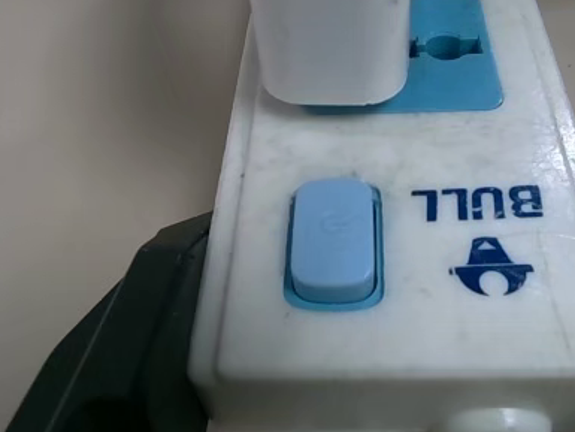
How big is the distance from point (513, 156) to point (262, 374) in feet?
0.16

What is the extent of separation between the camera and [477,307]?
0.07 meters

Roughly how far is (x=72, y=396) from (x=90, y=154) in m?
0.09

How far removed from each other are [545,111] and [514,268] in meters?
0.03

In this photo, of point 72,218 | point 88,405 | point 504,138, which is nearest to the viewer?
point 88,405

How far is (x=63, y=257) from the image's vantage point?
0.410 ft

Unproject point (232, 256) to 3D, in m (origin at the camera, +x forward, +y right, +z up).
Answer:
(0.081, -0.007, -0.005)

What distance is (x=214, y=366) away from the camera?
7.2cm

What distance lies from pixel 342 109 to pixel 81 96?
8.6 centimetres

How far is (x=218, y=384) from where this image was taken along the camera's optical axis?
0.238 feet

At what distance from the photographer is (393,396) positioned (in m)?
0.07

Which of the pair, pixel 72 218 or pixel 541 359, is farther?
pixel 72 218

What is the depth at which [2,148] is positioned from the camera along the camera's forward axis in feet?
0.48

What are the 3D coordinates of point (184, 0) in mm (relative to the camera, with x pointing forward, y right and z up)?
(174, -30, 64)

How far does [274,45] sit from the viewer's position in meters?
0.09

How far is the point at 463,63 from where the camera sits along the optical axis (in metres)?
0.10

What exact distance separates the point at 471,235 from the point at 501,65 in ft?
0.12

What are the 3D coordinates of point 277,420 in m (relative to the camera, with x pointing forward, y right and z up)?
(0.081, -0.001, -0.028)

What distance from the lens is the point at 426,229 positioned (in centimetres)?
8.0

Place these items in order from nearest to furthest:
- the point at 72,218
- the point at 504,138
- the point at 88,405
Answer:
the point at 88,405
the point at 504,138
the point at 72,218

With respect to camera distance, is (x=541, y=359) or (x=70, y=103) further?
(x=70, y=103)

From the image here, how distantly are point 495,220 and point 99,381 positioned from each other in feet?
0.17

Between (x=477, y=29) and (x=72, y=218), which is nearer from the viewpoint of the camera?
(x=477, y=29)
